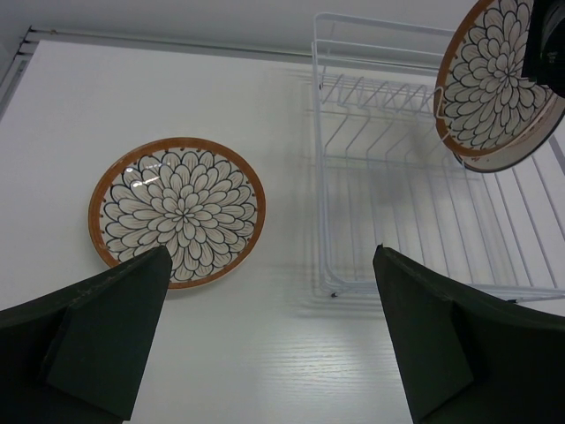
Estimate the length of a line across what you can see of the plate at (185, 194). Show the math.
Actual span ~ 20.2 cm
Edge pixels: (100, 181), (257, 239)
Span in pixels = sqrt((257 - 100)**2 + (239 - 181)**2) = 167 px
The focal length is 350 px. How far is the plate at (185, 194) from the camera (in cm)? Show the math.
Distance from the camera = focal length * actual span / span in pixels = 350 * 20.2 / 167 = 42.3 cm
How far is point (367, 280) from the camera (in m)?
0.42
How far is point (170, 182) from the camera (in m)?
0.45
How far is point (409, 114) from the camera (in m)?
0.59
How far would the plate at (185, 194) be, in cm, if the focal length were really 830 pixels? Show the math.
Distance from the camera = focal length * actual span / span in pixels = 830 * 20.2 / 167 = 100.4 cm
